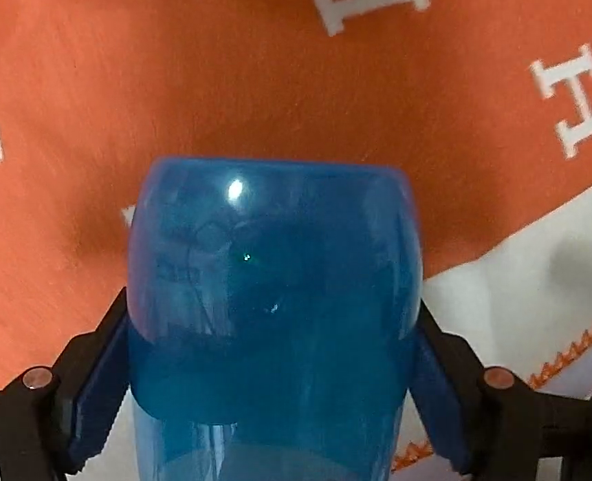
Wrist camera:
**How far off is pixel (412, 291) from whoever took this picture?
A. 9.4 cm
B. 5.8 cm
C. 3.6 cm**
A

**How far off is pixel (351, 376) from whoever took this picture?
A. 8.7 cm
B. 4.0 cm**
A

**How far off is pixel (488, 43) from whoever took this picture?
A. 6.9 cm
B. 14.7 cm**
B

**How far off is pixel (153, 210) from whoever took this picture?
A. 14.6 cm
B. 8.6 cm
C. 5.1 cm
D. 24.9 cm**
B

**How far off is pixel (29, 241) from whoever took this picture?
A. 22.1 cm
B. 61.7 cm
C. 13.2 cm
D. 36.9 cm**
C

**How far off is pixel (335, 332) from whoever took this picture?
A. 8.4 cm
B. 14.6 cm**
A

**So how far away from us is pixel (589, 351) in this picture?
A. 79.0 cm
B. 28.9 cm
C. 17.5 cm
D. 47.8 cm**
C

